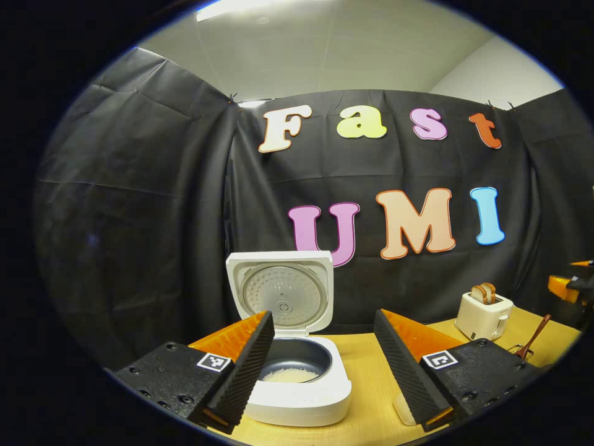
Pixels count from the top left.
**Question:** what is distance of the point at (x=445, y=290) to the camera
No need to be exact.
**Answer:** Seen from the camera, the point at (x=445, y=290) lies at a depth of 24 in.

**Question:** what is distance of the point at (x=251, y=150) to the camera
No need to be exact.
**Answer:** Seen from the camera, the point at (x=251, y=150) lies at a depth of 35 in.

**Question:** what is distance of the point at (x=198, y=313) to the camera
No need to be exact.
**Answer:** Seen from the camera, the point at (x=198, y=313) lies at a depth of 24 in.

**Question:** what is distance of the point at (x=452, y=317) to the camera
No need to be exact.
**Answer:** Seen from the camera, the point at (x=452, y=317) lies at a depth of 22 in.

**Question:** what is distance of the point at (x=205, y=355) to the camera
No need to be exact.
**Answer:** Seen from the camera, the point at (x=205, y=355) lies at a depth of 3 in.

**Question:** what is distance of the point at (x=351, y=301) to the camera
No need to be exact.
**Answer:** Seen from the camera, the point at (x=351, y=301) lies at a depth of 28 in.

